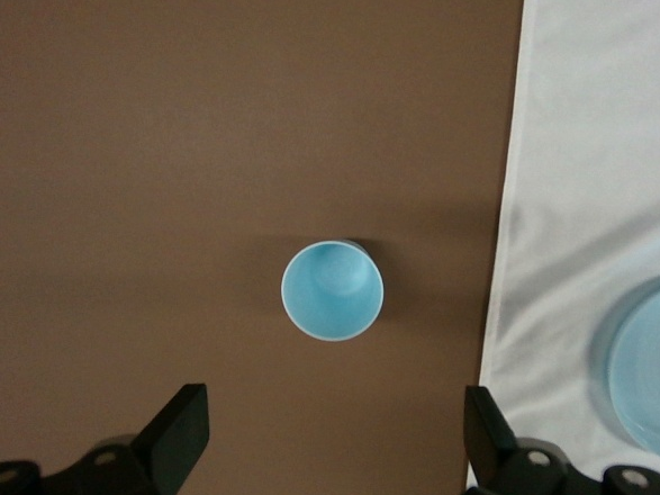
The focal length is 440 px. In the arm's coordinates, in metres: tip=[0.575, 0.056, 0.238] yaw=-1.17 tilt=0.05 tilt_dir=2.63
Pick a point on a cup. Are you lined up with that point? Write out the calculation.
Cup: at (333, 290)
Where the gripper would land: (362, 283)
Offset right in the picture ≈ -0.027 m
Offset up in the picture ≈ -0.007 m
Picture right, in the arm's axes = (cos(yaw), sin(yaw)) = (cos(-1.17), sin(-1.17)) = (0.390, -0.921)
Picture up, in the arm's axes = (-sin(yaw), cos(yaw)) = (0.921, 0.390)
Move = offset right · picture right + offset up · picture up = -0.027 · (0.390, -0.921) + (-0.007) · (0.921, 0.390) = (-0.017, 0.022) m
New position = tip + move = (0.575, 0.056) + (-0.017, 0.022) = (0.558, 0.078) m
Length of the move = √((-0.017)² + 0.022²) = 0.028 m
Lined up (within 0.02 m)? 0.028 ≥ 0.02, so no
